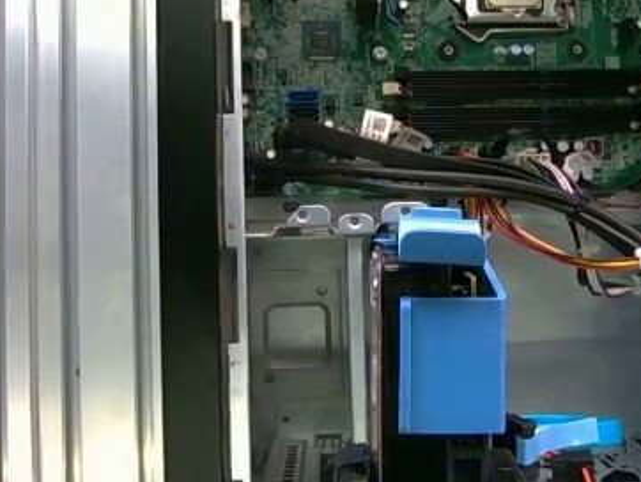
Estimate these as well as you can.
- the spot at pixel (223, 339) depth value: 23 centimeters
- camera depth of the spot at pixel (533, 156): 36 centimeters
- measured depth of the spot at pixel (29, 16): 41 centimeters
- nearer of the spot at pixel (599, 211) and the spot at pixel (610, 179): the spot at pixel (599, 211)
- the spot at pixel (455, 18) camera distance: 39 centimeters
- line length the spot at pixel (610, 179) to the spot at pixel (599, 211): 8 centimeters
